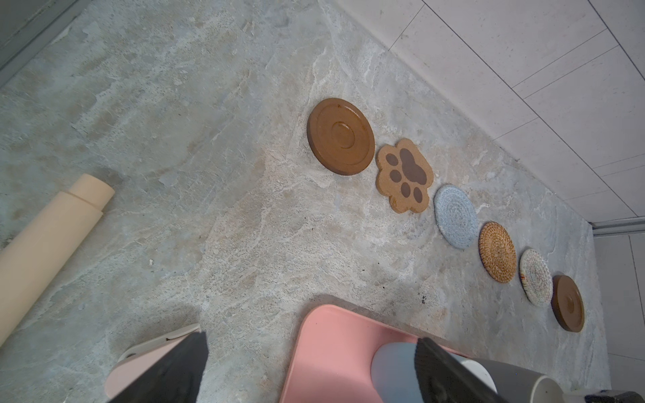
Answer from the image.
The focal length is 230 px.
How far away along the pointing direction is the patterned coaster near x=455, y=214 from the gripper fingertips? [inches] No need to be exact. Roughly 12 in.
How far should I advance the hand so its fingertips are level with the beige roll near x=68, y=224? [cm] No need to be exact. Roughly 9 cm.
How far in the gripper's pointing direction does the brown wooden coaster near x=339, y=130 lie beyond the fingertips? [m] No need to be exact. Roughly 0.28 m.
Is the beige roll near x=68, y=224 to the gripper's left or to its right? Left.
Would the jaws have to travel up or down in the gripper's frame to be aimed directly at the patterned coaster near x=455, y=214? Down.
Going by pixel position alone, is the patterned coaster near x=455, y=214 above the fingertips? Yes.
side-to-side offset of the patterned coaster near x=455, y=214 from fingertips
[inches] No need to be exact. Right 10 in.
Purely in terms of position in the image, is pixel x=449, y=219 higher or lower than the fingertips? Higher.
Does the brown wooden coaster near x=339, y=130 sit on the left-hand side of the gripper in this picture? No.
